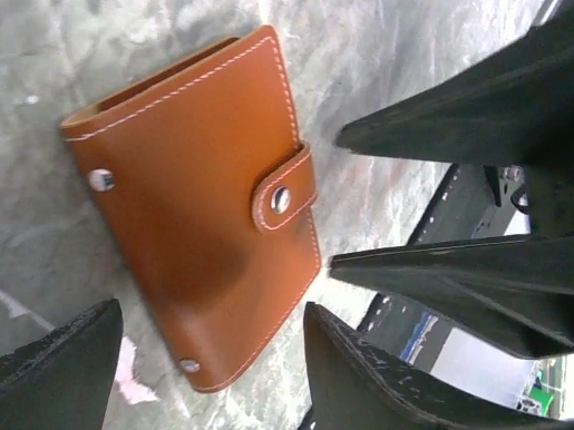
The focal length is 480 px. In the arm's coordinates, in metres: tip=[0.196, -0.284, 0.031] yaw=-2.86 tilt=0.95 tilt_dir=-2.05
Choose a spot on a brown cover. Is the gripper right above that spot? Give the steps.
Brown cover: pixel (192, 136)
Spot straight below the gripper: (191, 305)
Gap right in the picture ~ -0.001 m
Gap up in the picture ~ 0.052 m
Picture right, in the arm's axes = (cos(yaw), sin(yaw)) = (cos(-2.86), sin(-2.86)) = (-0.961, -0.278)
Picture up, in the arm's axes = (-sin(yaw), cos(yaw)) = (0.278, -0.961)
Move = gap right * picture right + gap up * picture up = -0.001 * (-0.961, -0.278) + 0.052 * (0.278, -0.961) = (0.015, -0.050) m
Goal = tip + move = (0.196, -0.284) + (0.015, -0.050) = (0.211, -0.334) m
Distance to move = sqrt(0.015**2 + (-0.050)**2) = 0.052 m
Lined up (within 0.02 m)? 0.052 >= 0.02, so no
